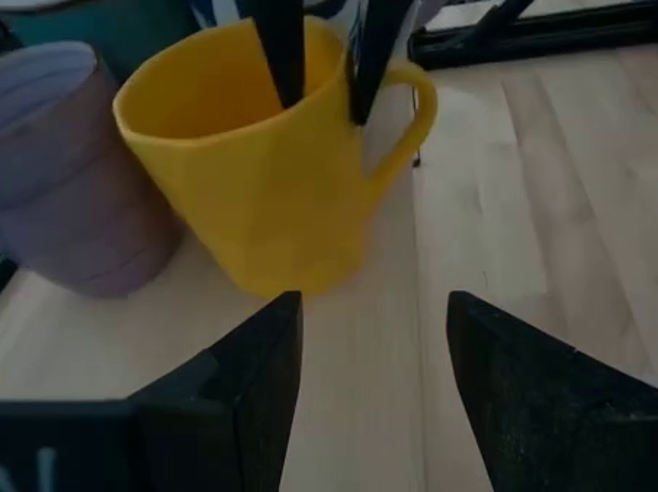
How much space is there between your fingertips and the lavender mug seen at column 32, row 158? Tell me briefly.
That's about 13.9 centimeters.
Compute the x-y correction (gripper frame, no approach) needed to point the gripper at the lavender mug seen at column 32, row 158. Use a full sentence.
The gripper should go 11.9 centimeters to the left and 2.4 centimeters up.
